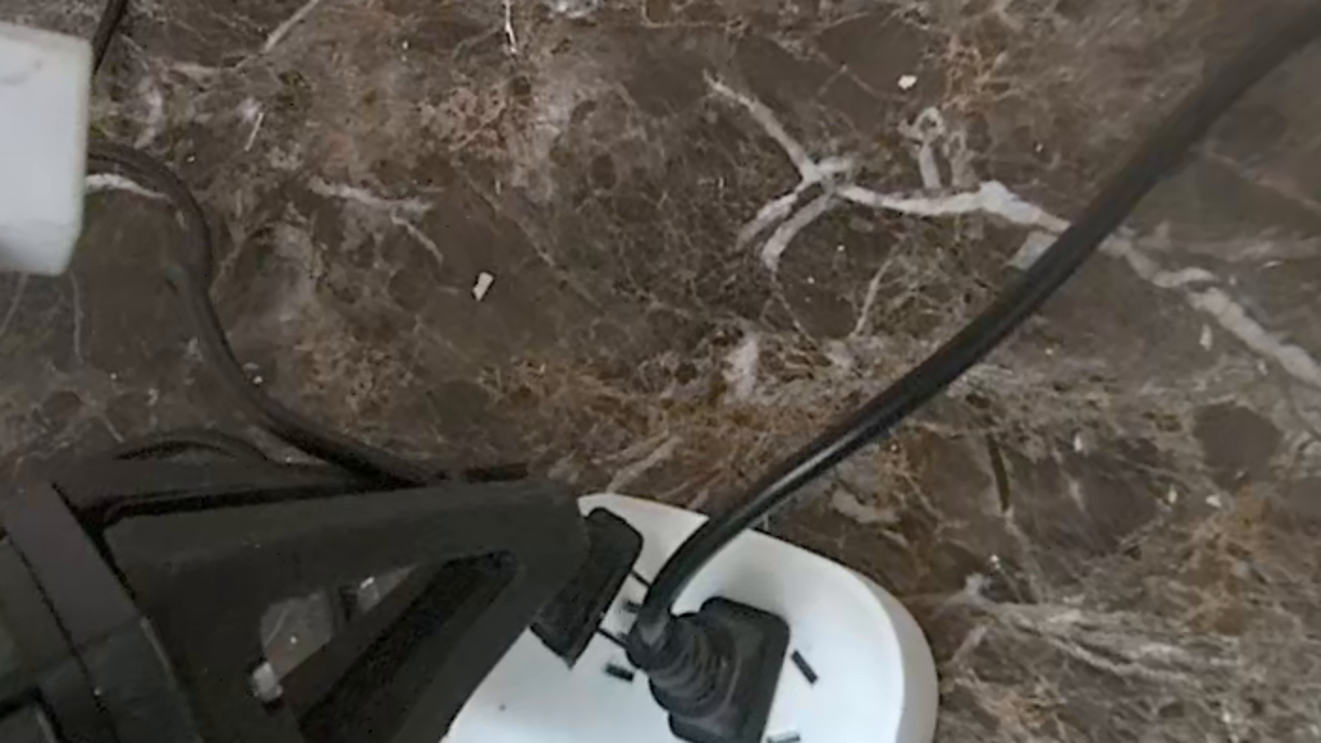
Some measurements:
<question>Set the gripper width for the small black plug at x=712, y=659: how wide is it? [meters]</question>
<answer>0.03 m</answer>
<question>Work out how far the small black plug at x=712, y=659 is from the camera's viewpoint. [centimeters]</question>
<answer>25 cm</answer>
